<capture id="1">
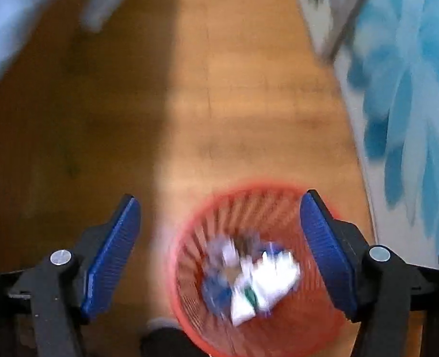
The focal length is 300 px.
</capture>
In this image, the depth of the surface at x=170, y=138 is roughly 27.5 in.
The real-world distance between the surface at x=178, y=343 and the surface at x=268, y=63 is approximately 29.9 in.
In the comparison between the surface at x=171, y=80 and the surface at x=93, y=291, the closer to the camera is the surface at x=93, y=291.
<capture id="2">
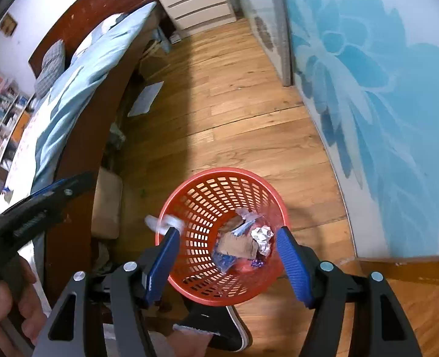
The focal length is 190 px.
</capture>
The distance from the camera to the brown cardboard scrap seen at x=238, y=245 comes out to 19.6 in.
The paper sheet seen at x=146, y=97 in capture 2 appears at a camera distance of 40.2 in.
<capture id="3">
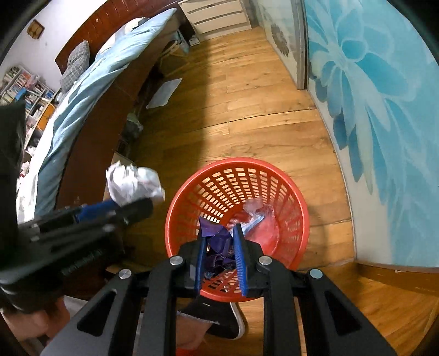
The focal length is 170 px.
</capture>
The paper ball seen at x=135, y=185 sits 5.3 in from the camera.
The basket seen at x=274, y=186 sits 13.1 in from the camera.
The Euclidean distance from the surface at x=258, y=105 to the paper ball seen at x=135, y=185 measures 26.6 in.
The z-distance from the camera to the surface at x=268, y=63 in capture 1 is 31.7 in.
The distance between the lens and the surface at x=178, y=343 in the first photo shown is 20.2 in.
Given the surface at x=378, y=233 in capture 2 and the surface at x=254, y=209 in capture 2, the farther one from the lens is the surface at x=254, y=209 in capture 2.
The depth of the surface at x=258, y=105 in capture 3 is 25.9 in.
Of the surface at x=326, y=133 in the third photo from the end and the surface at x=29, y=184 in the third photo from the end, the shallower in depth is the surface at x=29, y=184 in the third photo from the end.
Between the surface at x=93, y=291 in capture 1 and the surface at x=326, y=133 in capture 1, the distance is 29.7 in.
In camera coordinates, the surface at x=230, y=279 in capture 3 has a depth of 13.3 in.
